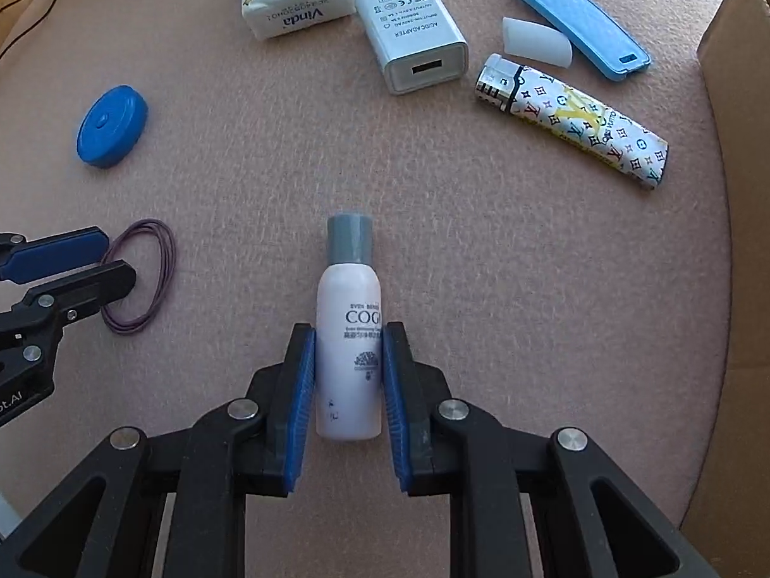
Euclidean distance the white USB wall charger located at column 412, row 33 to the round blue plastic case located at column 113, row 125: 0.16m.
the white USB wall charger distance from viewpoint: 0.13m.
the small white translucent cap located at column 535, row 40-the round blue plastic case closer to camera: The small white translucent cap.
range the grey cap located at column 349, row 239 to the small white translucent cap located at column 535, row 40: 0.11m.
